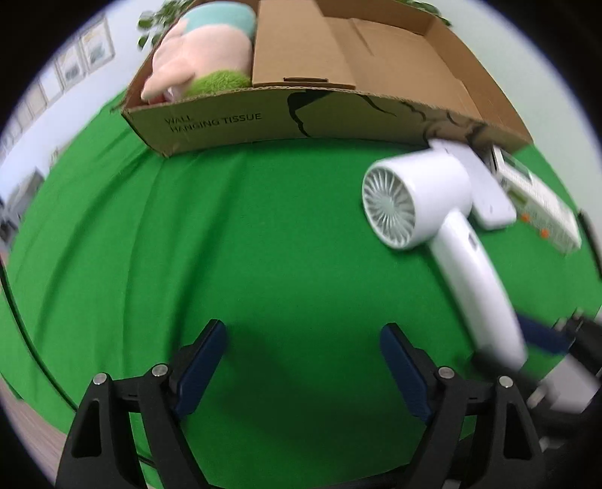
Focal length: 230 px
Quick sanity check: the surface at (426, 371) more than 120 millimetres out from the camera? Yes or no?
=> no
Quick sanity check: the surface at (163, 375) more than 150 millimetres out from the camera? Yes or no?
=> no
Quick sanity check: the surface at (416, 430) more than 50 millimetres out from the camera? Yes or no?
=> yes
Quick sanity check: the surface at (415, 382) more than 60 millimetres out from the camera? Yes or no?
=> yes
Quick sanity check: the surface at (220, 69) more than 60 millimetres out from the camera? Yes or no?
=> yes
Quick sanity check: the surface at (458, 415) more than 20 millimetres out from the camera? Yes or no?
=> yes
